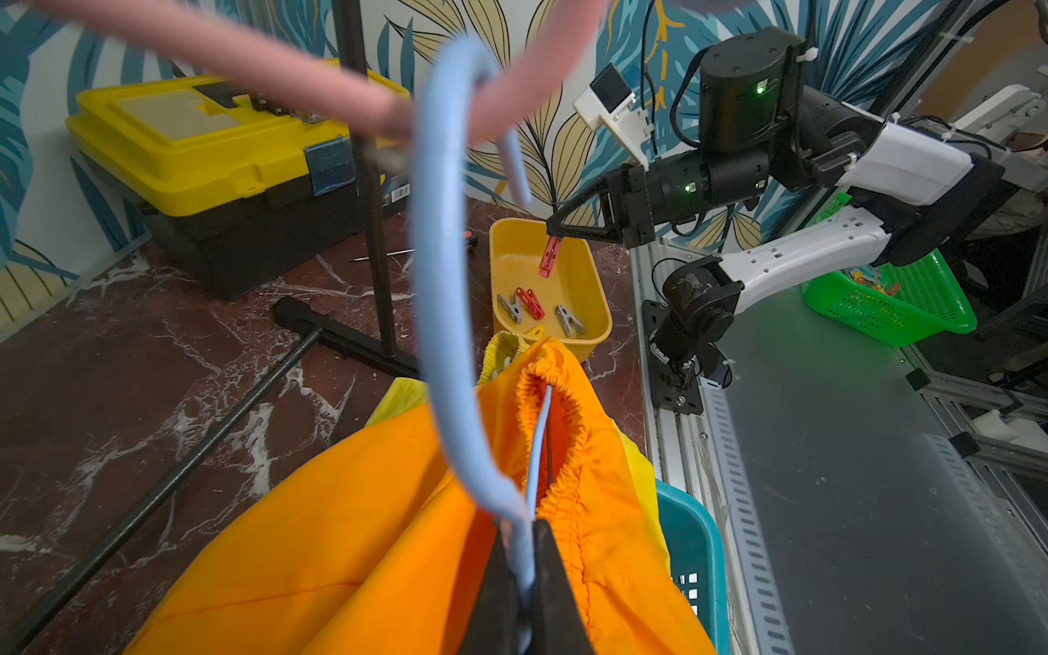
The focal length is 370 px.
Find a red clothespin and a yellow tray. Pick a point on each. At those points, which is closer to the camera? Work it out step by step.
Red clothespin: pixel (529, 298), depth ≈ 56.3 cm
Yellow tray: pixel (518, 237), depth ≈ 62.5 cm
Comparison: 56.3 < 62.5
Closer to the camera: red clothespin
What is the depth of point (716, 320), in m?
0.454
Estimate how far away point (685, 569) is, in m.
0.303
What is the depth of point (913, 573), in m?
0.424
